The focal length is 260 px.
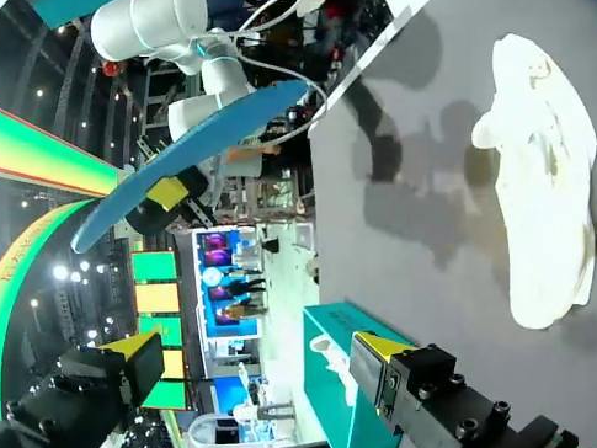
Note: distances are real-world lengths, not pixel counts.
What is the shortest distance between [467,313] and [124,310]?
7659mm

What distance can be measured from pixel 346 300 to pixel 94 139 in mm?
6575

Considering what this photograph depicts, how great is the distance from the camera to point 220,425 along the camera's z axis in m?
4.240

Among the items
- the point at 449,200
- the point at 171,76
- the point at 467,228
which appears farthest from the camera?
the point at 171,76

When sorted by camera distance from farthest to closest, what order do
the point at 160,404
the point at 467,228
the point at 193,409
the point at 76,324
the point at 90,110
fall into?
the point at 193,409
the point at 160,404
the point at 90,110
the point at 76,324
the point at 467,228

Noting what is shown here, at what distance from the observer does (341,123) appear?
72.3 cm

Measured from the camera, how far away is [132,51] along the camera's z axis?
27.8 centimetres

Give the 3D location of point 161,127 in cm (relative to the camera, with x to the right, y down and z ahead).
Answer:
(-127.8, -95.9, 213.8)

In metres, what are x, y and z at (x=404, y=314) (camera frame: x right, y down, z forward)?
(0.220, 0.178, 0.478)

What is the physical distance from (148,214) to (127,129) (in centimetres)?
732.2

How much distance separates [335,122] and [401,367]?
795mm

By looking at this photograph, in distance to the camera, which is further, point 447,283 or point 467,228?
point 447,283

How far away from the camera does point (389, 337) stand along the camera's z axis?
48.0 cm

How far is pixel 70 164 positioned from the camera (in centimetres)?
338.1

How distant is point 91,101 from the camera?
13.641 ft

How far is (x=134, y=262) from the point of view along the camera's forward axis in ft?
19.676

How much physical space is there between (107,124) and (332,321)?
7.010 metres

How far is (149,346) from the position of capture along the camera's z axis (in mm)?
80

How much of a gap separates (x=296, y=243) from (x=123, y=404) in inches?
169.85

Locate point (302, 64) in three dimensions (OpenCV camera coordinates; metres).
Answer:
(0.087, -1.730, 2.454)

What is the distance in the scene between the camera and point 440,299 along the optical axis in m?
0.380

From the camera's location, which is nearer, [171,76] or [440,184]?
[440,184]
